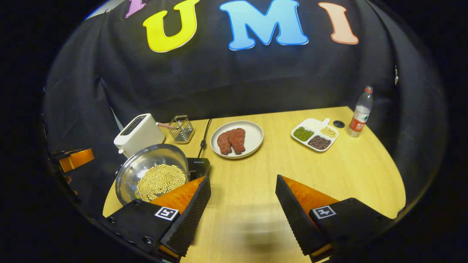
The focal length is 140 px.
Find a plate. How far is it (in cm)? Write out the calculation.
Location: (253, 131)
Edges: (212, 149), (262, 130)
Size in pixels = √((262 - 212)² + (149 - 130)²) = 53 px
Physical size ≈ 21.5 cm
Distance = focal length · physical size / size in pixels = 140 · 21.5 / 53 = 56.8 cm
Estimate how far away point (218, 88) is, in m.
0.63
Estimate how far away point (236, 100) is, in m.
0.66
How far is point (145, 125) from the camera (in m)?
0.48
